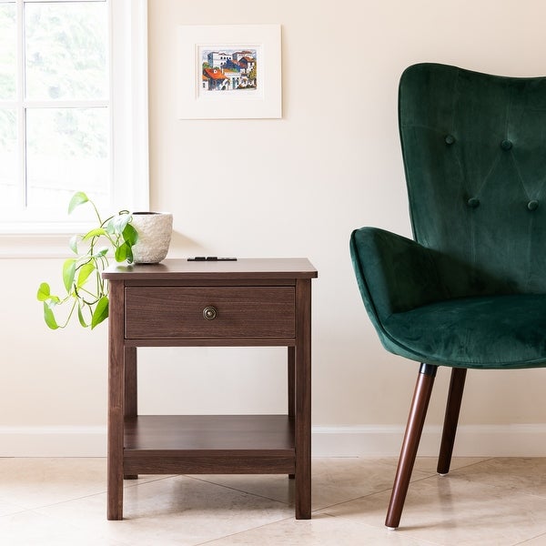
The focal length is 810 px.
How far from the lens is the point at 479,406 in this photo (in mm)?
2311

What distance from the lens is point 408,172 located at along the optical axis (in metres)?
2.07

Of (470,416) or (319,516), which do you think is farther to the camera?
(470,416)

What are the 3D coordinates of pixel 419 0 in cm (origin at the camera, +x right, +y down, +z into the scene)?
(40, -75, 222)

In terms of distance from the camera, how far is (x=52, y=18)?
2.32m

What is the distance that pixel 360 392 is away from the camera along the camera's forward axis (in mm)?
2303

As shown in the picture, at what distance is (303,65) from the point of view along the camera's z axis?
223 cm

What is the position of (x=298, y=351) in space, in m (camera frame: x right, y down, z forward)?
(0.06, 0.17, 1.76)

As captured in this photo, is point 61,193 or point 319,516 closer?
point 319,516

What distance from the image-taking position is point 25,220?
7.59ft

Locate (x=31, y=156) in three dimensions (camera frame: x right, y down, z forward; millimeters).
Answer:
(-703, -340, 2354)

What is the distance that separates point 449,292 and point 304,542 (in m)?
0.72

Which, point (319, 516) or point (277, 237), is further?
point (277, 237)

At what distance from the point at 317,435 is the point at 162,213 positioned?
2.52 ft

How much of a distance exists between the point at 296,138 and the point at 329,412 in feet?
2.56

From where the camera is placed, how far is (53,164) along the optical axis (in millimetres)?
2355

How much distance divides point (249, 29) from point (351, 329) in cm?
88

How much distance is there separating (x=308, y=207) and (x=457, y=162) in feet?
1.41

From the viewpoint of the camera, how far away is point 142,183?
2.24 m

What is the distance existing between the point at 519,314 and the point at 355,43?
37.8 inches

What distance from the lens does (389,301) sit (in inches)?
68.2
